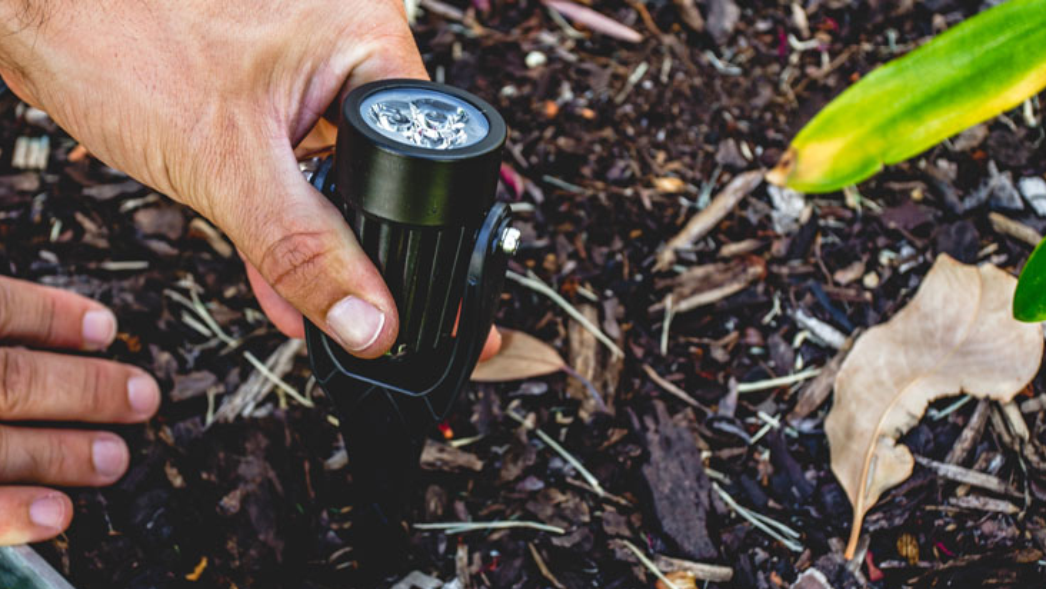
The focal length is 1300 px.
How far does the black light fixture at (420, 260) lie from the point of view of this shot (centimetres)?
The black light fixture at (420, 260) sits about 40.0 centimetres away.
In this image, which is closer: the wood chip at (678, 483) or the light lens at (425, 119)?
The nearer one is the light lens.
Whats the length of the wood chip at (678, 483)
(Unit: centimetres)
6.6 centimetres.
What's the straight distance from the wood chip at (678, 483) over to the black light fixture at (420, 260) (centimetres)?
Straight line: 19.0 centimetres.
